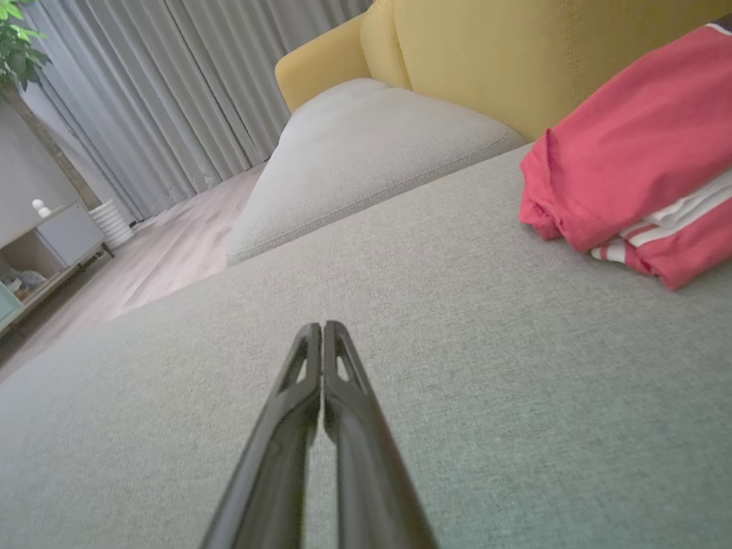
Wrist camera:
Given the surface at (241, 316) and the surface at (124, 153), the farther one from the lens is the surface at (124, 153).
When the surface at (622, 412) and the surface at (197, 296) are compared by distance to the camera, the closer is the surface at (622, 412).
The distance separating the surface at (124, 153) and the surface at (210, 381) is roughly 159.4 inches.
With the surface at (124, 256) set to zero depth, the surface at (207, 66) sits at 22.4 inches.
